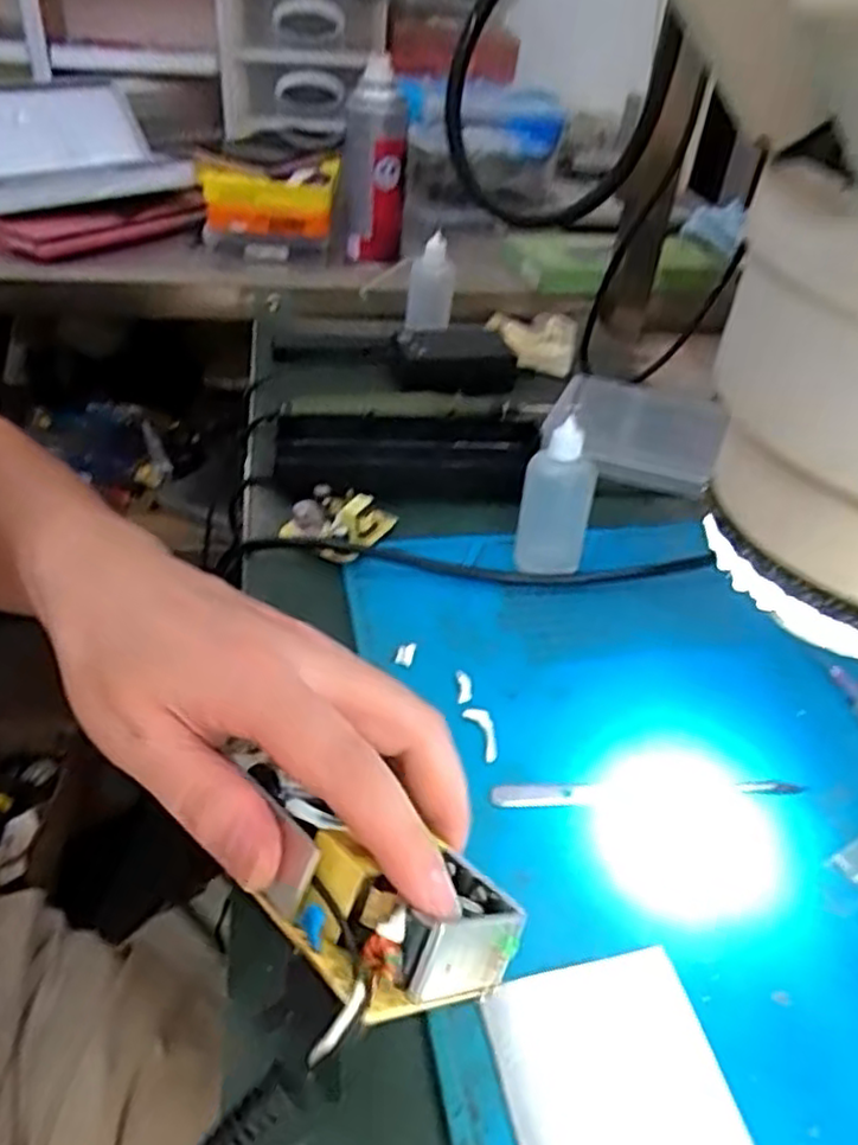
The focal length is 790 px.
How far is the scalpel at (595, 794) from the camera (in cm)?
31.9
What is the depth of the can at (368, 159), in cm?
66.8
